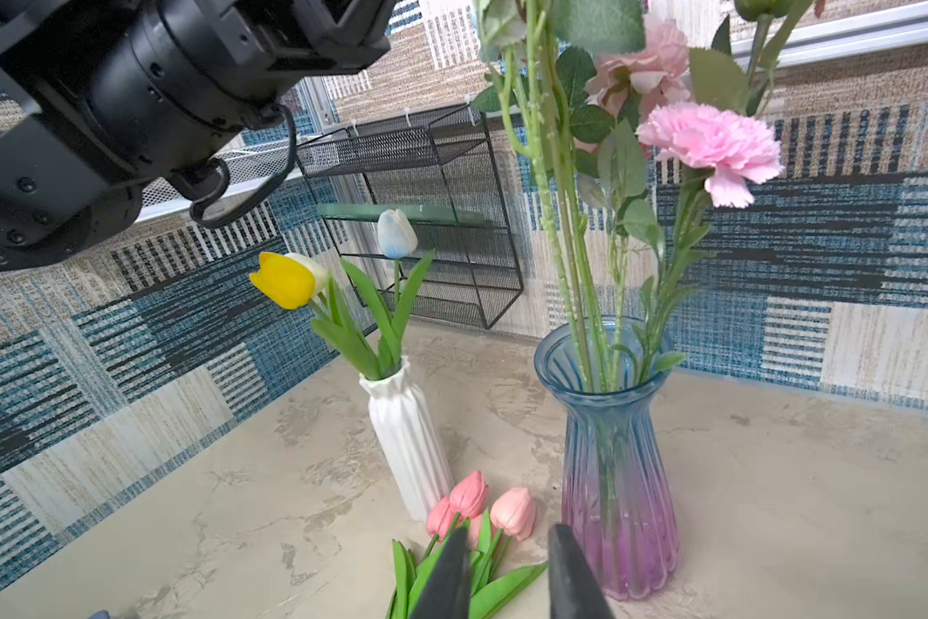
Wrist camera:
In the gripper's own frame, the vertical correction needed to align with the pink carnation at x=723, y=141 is 6.6 cm up.
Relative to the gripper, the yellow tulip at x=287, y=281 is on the left.
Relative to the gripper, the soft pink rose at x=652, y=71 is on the right.
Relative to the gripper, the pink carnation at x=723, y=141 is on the right.
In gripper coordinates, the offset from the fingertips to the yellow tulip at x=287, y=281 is 17.6 cm left, 3.5 cm down and 23.8 cm forward.
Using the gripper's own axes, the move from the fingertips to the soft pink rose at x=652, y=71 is 9.9 cm right, 9.9 cm up and 28.4 cm forward.
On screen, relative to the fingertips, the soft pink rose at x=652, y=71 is higher.
